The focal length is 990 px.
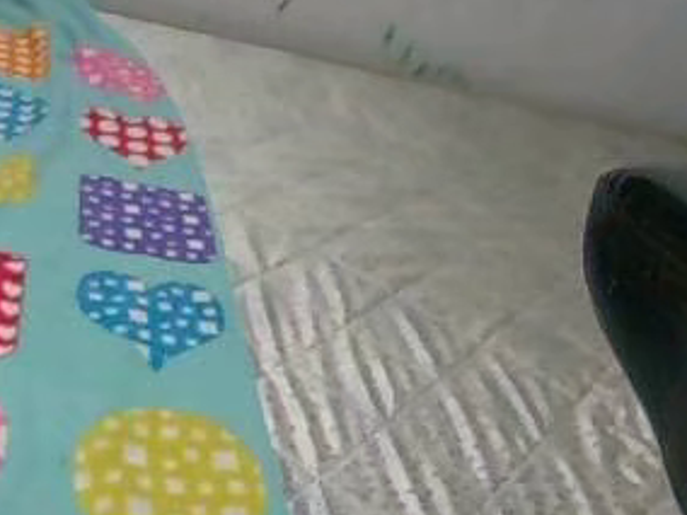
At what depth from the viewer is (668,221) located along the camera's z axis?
92mm

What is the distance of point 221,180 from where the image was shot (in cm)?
107.6

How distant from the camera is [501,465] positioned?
816 millimetres

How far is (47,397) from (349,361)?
27.4cm

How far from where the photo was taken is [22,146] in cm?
97.9

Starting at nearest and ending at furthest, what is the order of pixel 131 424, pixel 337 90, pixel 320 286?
pixel 131 424 < pixel 320 286 < pixel 337 90

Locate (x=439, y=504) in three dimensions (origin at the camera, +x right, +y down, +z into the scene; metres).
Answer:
(0.066, 0.176, 0.753)

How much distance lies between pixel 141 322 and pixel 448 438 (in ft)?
0.861

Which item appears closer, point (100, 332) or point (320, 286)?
point (100, 332)

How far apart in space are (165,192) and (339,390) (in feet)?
1.016

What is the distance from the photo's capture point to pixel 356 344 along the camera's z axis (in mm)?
893

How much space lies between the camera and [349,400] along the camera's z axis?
2.689 ft

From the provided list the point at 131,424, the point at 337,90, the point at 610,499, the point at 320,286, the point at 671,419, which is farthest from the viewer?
the point at 337,90

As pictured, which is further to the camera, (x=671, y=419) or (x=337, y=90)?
(x=337, y=90)

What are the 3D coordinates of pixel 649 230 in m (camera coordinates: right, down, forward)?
(0.028, -0.003, 0.094)

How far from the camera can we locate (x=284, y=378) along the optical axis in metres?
0.814

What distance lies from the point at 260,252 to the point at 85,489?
376 mm

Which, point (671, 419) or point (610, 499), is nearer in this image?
point (671, 419)

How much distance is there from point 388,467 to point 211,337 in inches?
6.91

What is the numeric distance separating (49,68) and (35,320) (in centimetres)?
49.5

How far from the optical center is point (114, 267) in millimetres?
858

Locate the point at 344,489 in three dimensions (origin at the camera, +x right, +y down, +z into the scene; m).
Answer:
(-0.001, 0.163, 0.729)

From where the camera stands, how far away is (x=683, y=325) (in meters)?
0.090
